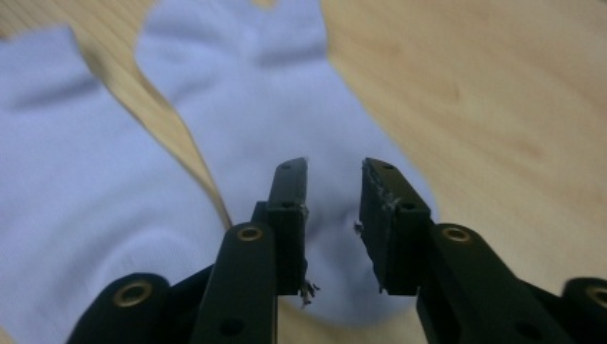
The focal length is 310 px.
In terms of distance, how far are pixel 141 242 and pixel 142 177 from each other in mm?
29

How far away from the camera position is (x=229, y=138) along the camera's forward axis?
14.9 cm

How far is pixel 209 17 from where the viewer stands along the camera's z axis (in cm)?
17.6

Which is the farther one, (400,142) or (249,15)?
(249,15)

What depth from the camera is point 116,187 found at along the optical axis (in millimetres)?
133

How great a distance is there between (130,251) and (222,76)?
94 mm

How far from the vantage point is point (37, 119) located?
14.2 centimetres

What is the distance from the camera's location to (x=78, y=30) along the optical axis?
166 millimetres

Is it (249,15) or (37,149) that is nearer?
(37,149)

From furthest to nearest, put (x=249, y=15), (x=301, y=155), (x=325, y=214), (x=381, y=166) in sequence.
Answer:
(x=249, y=15), (x=301, y=155), (x=325, y=214), (x=381, y=166)

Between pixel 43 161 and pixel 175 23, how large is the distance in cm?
9.6

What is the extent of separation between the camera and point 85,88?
147mm

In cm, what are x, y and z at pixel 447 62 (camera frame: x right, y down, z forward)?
(8.3, -6.3, 17.7)

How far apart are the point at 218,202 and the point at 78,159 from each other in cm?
6.5

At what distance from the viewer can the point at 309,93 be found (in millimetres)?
162

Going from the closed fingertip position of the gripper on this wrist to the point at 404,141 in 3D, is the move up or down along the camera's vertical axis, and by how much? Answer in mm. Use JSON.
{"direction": "up", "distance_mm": 22}

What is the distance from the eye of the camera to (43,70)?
0.141m

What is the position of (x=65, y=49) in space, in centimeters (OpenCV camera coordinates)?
(-10.9, -5.6, 14.2)

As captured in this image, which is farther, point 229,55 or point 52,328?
point 229,55

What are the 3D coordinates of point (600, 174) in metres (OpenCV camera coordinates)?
(0.152, 0.001, 0.158)

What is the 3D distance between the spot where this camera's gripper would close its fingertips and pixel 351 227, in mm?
25

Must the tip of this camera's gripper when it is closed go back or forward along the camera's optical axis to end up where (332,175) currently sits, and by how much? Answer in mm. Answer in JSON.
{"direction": "forward", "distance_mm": 31}

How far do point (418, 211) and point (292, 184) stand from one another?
33 mm

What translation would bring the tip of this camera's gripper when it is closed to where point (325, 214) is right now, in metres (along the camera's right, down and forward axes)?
(0.000, 0.011, 0.014)

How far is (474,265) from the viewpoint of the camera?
0.198 ft

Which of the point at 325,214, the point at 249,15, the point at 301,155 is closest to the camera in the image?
the point at 325,214

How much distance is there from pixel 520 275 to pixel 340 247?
84mm
